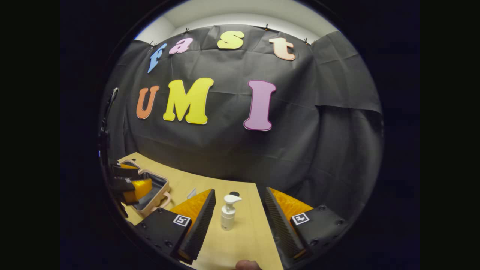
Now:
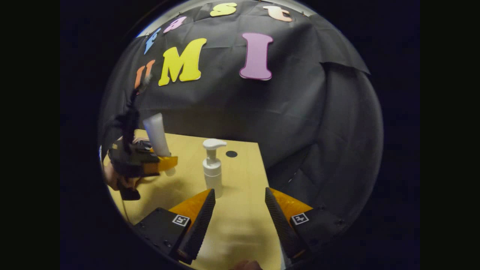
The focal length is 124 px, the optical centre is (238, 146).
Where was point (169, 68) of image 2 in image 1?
[175, 104]
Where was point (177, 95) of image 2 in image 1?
[183, 134]
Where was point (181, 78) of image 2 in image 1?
[188, 120]
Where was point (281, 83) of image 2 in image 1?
[279, 131]
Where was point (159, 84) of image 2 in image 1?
[164, 118]
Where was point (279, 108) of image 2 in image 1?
[277, 154]
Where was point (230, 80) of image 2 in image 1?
[234, 129]
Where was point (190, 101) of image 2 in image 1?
[195, 143]
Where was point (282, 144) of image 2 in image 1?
[277, 184]
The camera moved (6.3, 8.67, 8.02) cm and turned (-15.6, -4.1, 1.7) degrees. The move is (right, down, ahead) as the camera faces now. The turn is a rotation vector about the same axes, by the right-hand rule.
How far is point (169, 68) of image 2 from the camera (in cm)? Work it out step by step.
In image 1: (175, 104)
Lens distortion: too large to triangulate
Estimated depth ≈ 53.4 cm
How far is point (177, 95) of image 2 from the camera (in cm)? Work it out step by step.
In image 1: (183, 134)
Lens distortion: too large to triangulate
Estimated depth ≈ 62.5 cm
